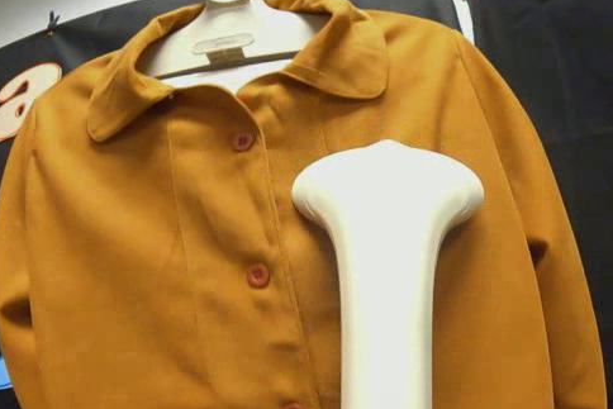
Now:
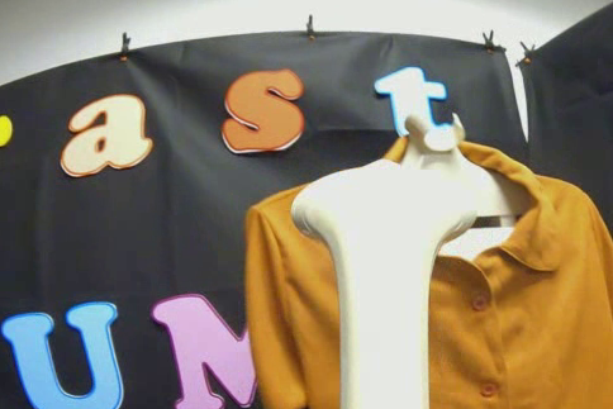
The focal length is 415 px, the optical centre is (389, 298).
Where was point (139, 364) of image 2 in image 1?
hidden
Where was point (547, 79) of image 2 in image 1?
[490, 1]
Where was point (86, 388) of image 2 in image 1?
[1, 351]
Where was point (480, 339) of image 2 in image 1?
[238, 202]
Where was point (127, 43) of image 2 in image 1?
[54, 20]
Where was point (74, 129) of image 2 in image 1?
[0, 100]
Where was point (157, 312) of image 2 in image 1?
hidden
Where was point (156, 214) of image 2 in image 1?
hidden
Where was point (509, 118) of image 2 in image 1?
hidden
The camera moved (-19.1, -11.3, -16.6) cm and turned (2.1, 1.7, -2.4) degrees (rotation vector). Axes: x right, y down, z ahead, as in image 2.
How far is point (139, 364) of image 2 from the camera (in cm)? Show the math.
Match in image 1: hidden, so can't triangulate
Depth by eye ≈ 78.7 cm
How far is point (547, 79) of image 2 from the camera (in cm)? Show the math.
Match in image 1: (490, 1)
Lens distortion: too large to triangulate
Depth by eye ≈ 105.4 cm
